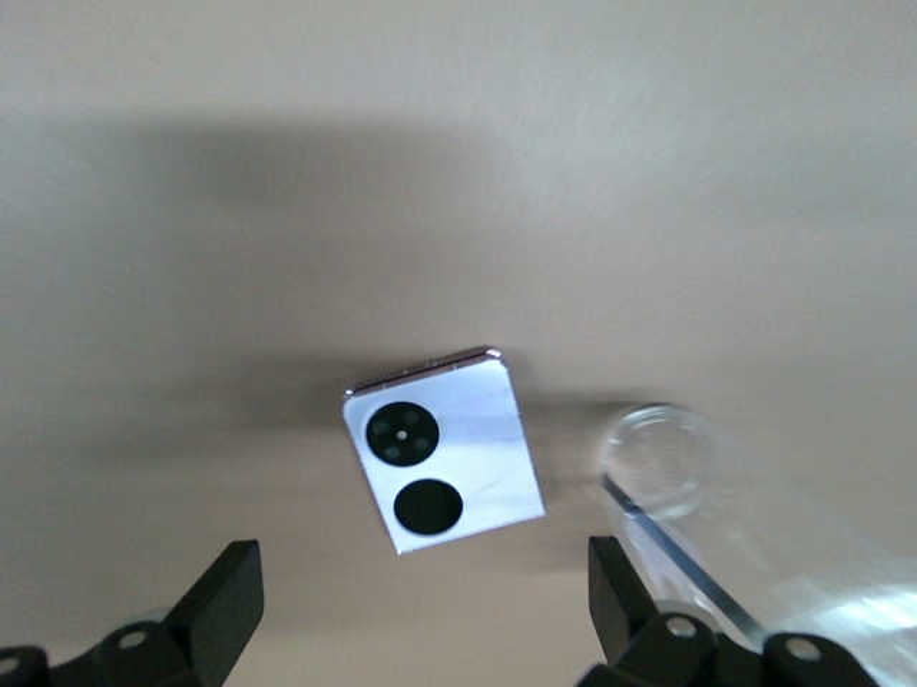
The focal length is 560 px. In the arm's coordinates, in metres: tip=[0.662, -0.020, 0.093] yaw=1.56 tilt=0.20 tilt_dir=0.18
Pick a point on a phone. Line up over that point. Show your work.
Phone: at (437, 432)
Spot straight below the gripper: (427, 419)
Offset right in the image ≈ 0.004 m
Offset up in the image ≈ -0.007 m
Image right, in the arm's axes = (cos(yaw), sin(yaw)) = (cos(1.56), sin(1.56)) = (0.011, 1.000)
Image up, in the arm's axes = (-sin(yaw), cos(yaw)) = (-1.000, 0.011)
Move = offset right × image right + offset up × image up = 0.004 × (0.011, 1.000) + (-0.007) × (-1.000, 0.011) = (0.007, 0.004) m
New position = tip + move = (0.662, -0.020) + (0.007, 0.004) = (0.669, -0.016) m
Distance to move = √(0.007² + 0.004²) = 0.008 m
Lined up before moving (within 0.02 m)? 0.008 < 0.02, so yes
